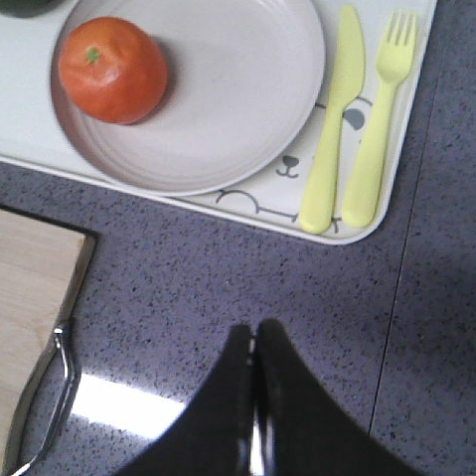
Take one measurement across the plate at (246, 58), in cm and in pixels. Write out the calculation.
Physical span ≈ 18.7 cm
Edges: (52, 97), (316, 97)
Span in the image = 316 - 52 = 264 px
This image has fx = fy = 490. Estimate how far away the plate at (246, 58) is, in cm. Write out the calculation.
Distance from the camera = focal length × physical span / span in the image = 490 × 18.7 / 264 = 34.7 cm
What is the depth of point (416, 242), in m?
0.326
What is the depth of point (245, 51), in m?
0.373
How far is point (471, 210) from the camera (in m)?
0.326
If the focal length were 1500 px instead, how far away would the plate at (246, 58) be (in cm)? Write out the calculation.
Distance from the camera = focal length × physical span / span in the image = 1500 × 18.7 / 264 = 106.2 cm
